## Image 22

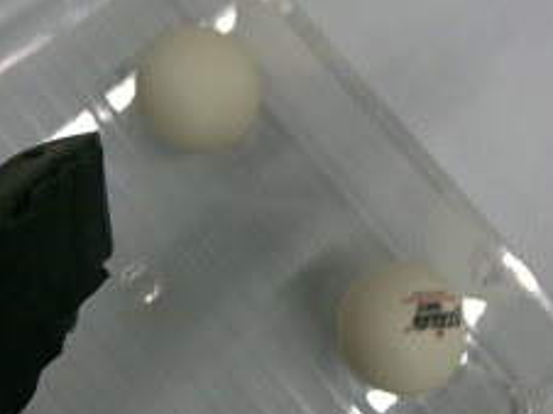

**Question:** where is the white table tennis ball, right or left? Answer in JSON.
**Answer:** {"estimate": "right"}

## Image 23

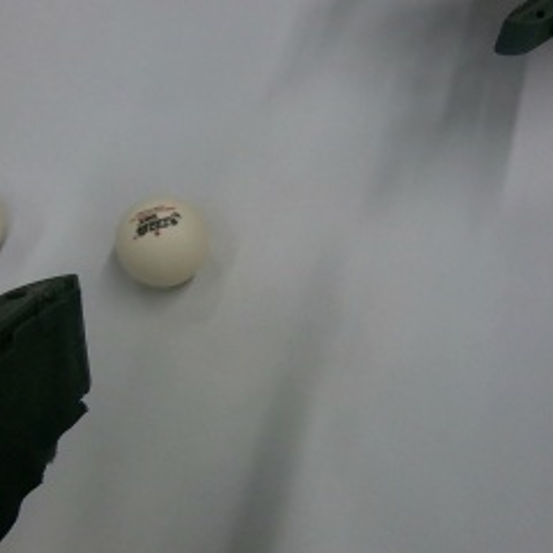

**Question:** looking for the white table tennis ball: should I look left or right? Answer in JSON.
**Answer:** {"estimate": "left"}

